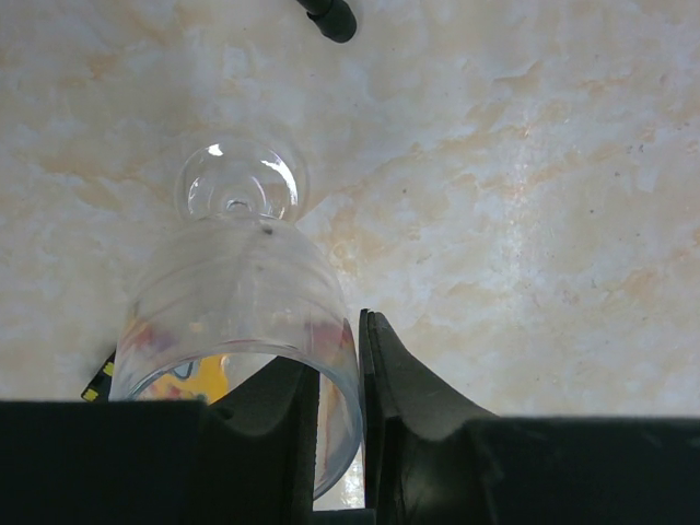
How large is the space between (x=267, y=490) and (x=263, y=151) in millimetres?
233

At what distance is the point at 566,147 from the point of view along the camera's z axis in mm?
278

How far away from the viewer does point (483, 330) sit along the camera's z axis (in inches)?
12.41

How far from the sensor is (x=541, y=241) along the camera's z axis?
296mm

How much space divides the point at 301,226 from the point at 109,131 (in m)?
0.121

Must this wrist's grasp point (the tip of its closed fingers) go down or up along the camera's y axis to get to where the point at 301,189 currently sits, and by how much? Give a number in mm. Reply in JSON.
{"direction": "up", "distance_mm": 62}

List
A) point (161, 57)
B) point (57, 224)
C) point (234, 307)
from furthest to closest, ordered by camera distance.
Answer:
point (57, 224)
point (161, 57)
point (234, 307)

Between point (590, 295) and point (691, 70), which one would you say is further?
point (590, 295)

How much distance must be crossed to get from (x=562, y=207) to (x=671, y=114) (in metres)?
0.079

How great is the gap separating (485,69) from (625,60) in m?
0.079

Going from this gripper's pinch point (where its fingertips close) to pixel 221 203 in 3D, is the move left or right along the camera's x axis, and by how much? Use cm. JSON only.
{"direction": "left", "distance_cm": 7.4}

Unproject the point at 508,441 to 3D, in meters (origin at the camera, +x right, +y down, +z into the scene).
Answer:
(0.013, 0.015, 0.040)

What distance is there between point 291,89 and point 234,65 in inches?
1.30

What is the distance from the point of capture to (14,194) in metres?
0.274

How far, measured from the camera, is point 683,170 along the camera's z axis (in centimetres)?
28.5

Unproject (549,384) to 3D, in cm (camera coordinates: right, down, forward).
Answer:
(14.0, 8.5, 33.1)

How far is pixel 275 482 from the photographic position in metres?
0.066

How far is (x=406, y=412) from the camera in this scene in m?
0.077

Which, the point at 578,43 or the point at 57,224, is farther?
the point at 57,224

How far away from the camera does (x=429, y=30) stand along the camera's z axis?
0.834 ft

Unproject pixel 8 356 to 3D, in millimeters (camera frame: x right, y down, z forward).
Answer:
(-226, 62, 307)

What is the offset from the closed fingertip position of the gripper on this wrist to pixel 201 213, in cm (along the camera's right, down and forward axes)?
(-8.7, -4.8, 13.1)

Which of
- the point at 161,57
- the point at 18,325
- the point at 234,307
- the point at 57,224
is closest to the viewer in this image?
the point at 234,307

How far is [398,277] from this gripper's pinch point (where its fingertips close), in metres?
0.155

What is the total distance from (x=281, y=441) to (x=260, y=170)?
221 mm

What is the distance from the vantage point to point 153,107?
0.857 feet

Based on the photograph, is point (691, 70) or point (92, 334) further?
point (92, 334)
